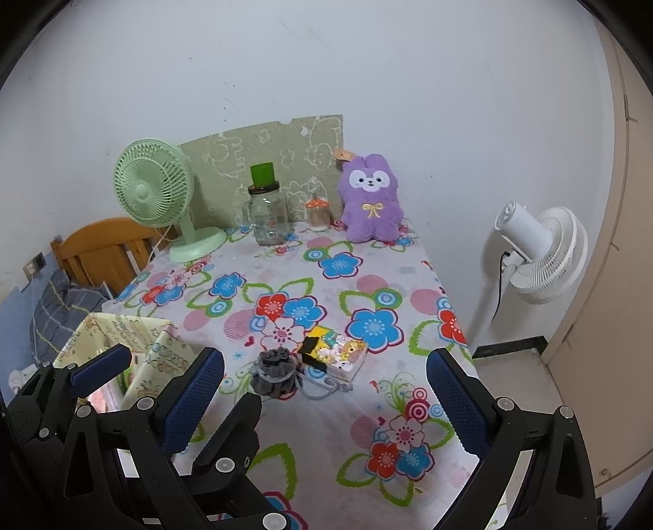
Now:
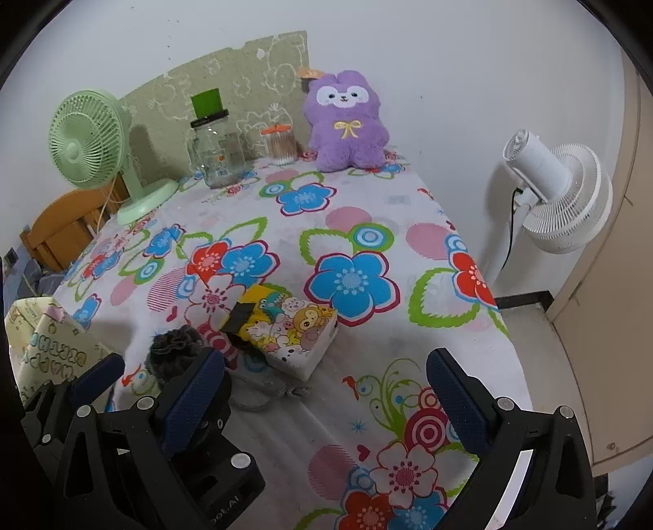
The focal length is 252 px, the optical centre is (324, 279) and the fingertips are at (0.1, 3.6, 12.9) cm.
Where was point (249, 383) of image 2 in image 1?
[315, 383]
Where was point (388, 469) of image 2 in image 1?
[396, 430]
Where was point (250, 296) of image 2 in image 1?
[314, 333]
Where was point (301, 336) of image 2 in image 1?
[349, 356]
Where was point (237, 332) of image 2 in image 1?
[309, 353]
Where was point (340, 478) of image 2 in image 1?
[369, 435]
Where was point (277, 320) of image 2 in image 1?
[334, 347]
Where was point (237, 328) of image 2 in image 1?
[309, 351]
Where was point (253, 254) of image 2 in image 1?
[307, 305]
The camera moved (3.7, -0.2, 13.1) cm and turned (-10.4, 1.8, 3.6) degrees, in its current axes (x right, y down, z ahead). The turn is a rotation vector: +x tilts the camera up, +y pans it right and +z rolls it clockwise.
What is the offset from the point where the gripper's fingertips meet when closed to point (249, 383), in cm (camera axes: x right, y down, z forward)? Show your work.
Same point in image 1: (315, 383)
Lens distortion: too large to triangulate
Depth by eye ≈ 16.0 cm
Right of the camera ≈ -5.3 cm
Down from the camera ≈ 7.3 cm
From the fingertips = (right, down, depth) − fingertips = (-5.3, 7.3, 16.0) − (0.1, 3.6, 12.9) = (-5.4, 3.7, 3.1) cm
Between the fingers? no
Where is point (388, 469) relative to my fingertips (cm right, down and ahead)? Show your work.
Same point in image 1: (396, 430)
Lens distortion: too large to triangulate
Depth by eye ≈ 11.2 cm
Right of the camera ≈ 3.7 cm
Down from the camera ≈ 11.0 cm
From the fingertips = (right, down, depth) − fingertips = (3.7, 11.0, 11.2) − (0.1, 3.6, 12.9) = (3.6, 7.4, -1.7) cm
Between the fingers? no
